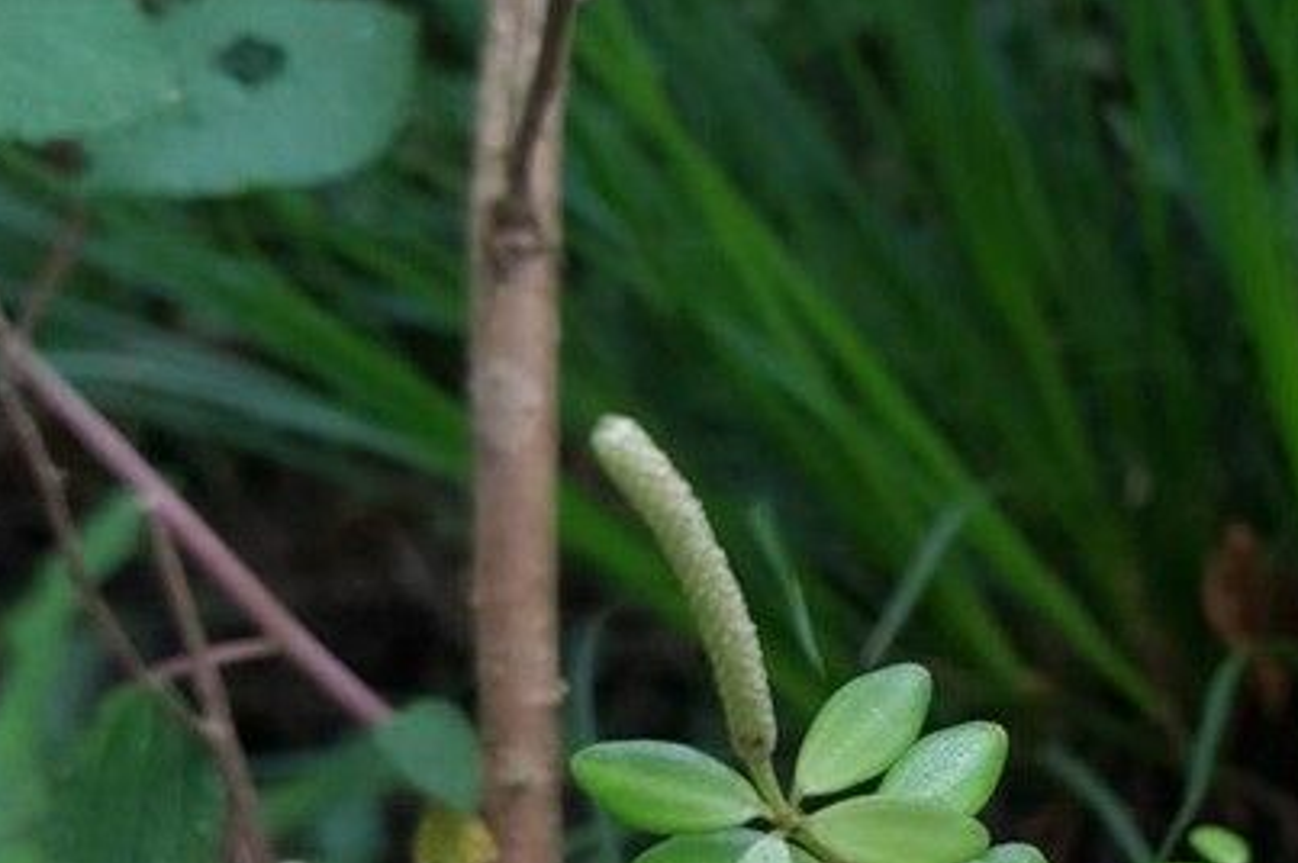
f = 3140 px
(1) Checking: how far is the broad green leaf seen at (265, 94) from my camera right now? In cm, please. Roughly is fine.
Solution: About 49 centimetres
